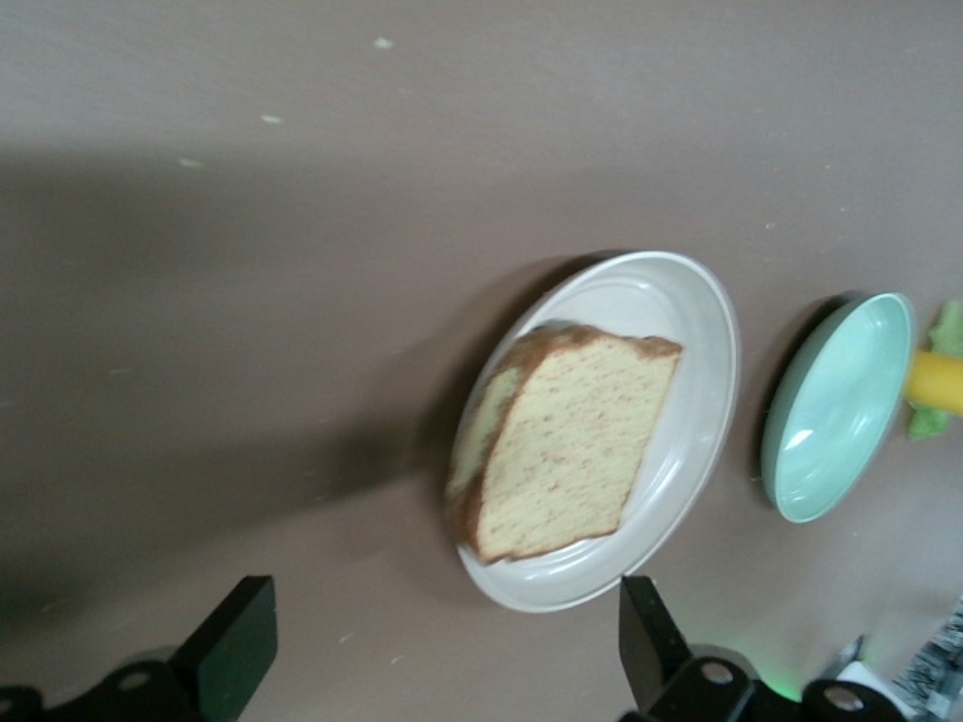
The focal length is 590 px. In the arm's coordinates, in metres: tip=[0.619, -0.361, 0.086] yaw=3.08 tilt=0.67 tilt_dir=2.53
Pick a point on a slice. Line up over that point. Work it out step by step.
Slice: at (549, 452)
Where the gripper would land: (328, 442)
Gap right in the image: about 0.087 m
Gap up in the image: about -0.018 m
Image right, in the arm's axes = (cos(yaw), sin(yaw)) = (cos(3.08), sin(3.08)) = (-0.998, 0.062)
Image up, in the arm's axes = (-sin(yaw), cos(yaw)) = (-0.062, -0.998)
Move = gap right * image right + gap up * image up = 0.087 * (-0.998, 0.062) + (-0.018) * (-0.062, -0.998) = (-0.086, 0.023) m
New position = tip + move = (0.619, -0.361) + (-0.086, 0.023) = (0.533, -0.338) m
Distance to move = sqrt((-0.086)^2 + 0.023^2) = 0.089 m
Lined up before moving (within 0.02 m)? 0.089 >= 0.02, so no
